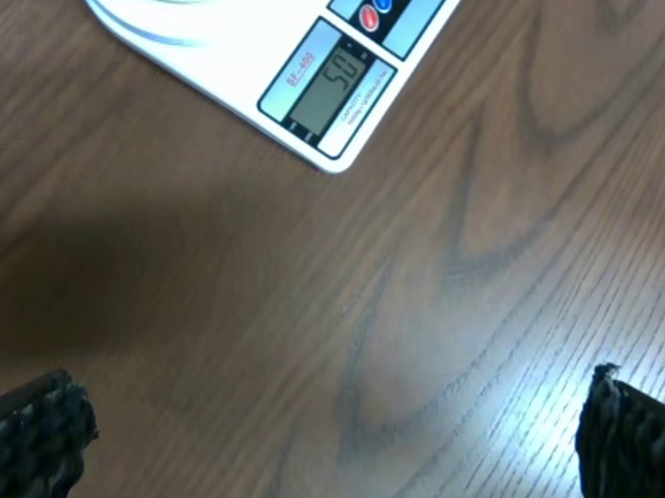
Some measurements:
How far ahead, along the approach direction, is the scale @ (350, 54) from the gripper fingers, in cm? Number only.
24.6
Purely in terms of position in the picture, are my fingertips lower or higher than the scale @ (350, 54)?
lower
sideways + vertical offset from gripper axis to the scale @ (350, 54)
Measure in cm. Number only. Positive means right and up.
0.7, 2.7
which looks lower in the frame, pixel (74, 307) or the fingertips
the fingertips
